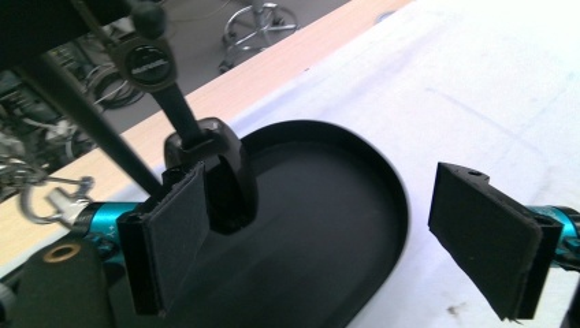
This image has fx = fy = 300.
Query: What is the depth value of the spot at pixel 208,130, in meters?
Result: 0.147 meters
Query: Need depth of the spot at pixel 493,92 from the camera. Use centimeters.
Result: 30.1 centimeters
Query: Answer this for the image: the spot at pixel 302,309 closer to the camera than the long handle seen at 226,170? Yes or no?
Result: No
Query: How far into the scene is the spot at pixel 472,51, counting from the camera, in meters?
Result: 0.336 meters
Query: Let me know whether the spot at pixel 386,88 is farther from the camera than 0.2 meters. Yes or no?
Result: Yes
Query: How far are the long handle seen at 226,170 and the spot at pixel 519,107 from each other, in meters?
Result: 0.297 meters
